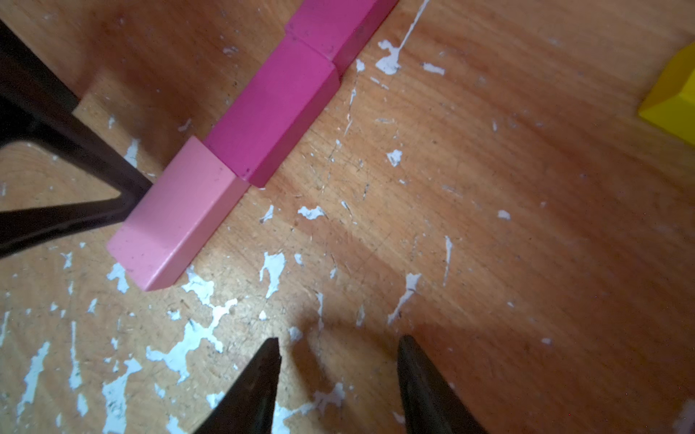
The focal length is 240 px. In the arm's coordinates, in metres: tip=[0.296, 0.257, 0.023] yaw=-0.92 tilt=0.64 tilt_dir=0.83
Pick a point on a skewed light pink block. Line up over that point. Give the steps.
Skewed light pink block: at (186, 204)
Going straight down, the gripper lands at: (345, 343)
Gap right in the picture ≈ -0.070 m
Gap up in the picture ≈ 0.056 m
Picture right, in the arm's axes = (cos(yaw), sin(yaw)) = (cos(-0.92), sin(-0.92)) = (0.606, -0.796)
Picture up, in the arm's axes = (-sin(yaw), cos(yaw)) = (0.796, 0.606)
Move = gap right × picture right + gap up × picture up = -0.070 × (0.606, -0.796) + 0.056 × (0.796, 0.606) = (0.002, 0.090) m
Target = tip + move = (0.296, 0.257) + (0.002, 0.090) = (0.298, 0.347) m
Length of the move = √(0.002² + 0.090²) = 0.090 m
Lined up already (within 0.02 m)? 0.090 ≥ 0.02, so no
